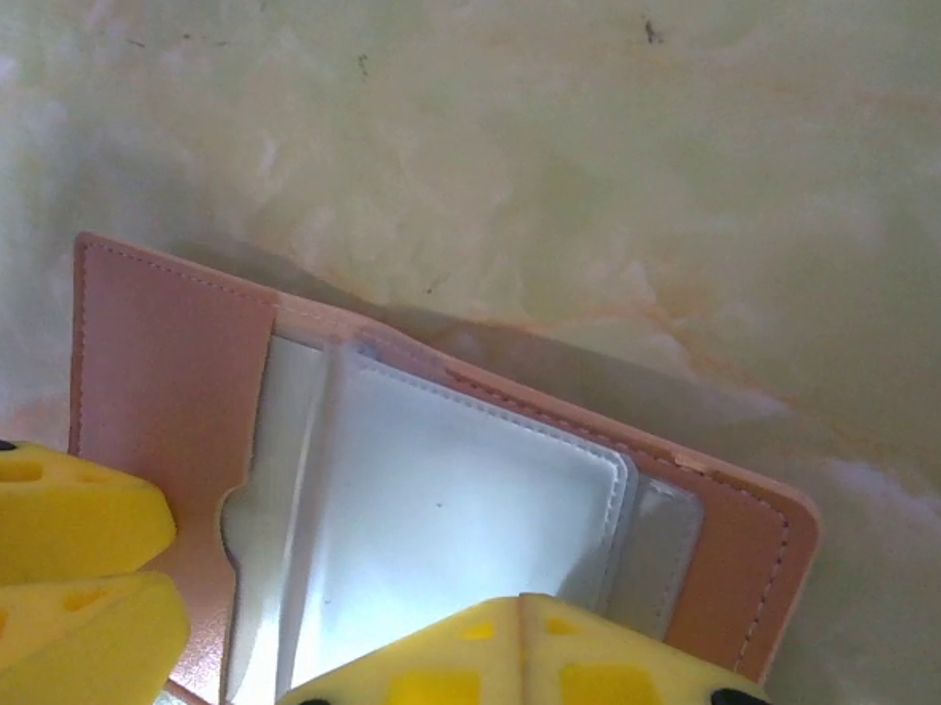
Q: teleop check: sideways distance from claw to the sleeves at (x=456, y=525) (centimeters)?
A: left 1
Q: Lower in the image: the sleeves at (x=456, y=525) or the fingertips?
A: the fingertips
